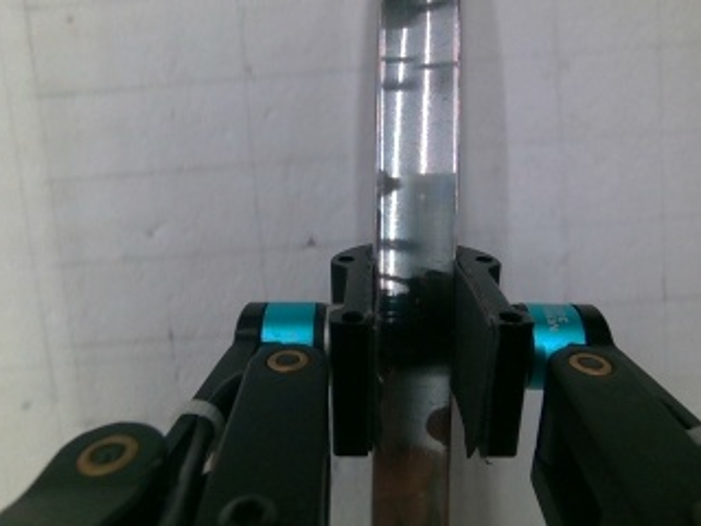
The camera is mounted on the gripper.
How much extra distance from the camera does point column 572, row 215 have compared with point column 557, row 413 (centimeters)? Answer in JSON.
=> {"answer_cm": 4.7}
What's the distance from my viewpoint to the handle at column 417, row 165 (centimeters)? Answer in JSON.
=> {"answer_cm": 8.7}
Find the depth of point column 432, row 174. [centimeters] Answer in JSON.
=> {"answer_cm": 8.7}
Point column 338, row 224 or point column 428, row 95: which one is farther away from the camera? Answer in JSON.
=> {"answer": "point column 338, row 224"}
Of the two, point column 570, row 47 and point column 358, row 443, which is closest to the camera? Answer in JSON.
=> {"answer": "point column 358, row 443"}
